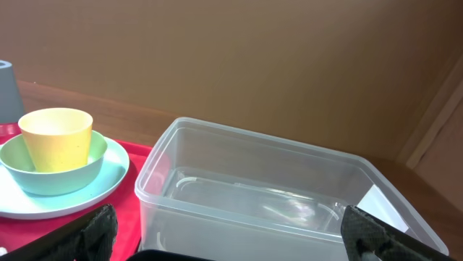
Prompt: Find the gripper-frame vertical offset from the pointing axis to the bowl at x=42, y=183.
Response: Down: 3.9 inches

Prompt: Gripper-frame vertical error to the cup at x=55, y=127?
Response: Down: 2.1 inches

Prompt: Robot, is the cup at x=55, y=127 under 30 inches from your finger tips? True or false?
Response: True

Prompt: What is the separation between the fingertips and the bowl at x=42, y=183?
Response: Approximately 11.2 inches

